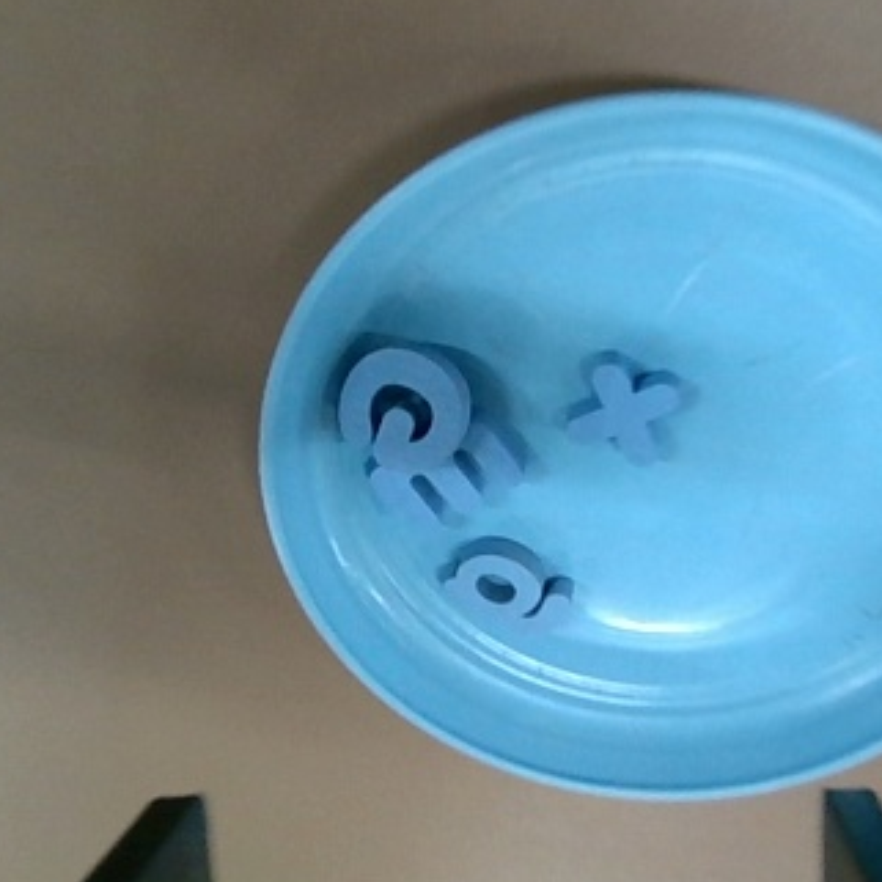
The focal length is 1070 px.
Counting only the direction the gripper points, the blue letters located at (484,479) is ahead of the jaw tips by 109 mm.
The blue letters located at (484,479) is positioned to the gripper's left.
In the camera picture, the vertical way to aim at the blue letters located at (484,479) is up.
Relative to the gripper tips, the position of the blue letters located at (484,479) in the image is higher.
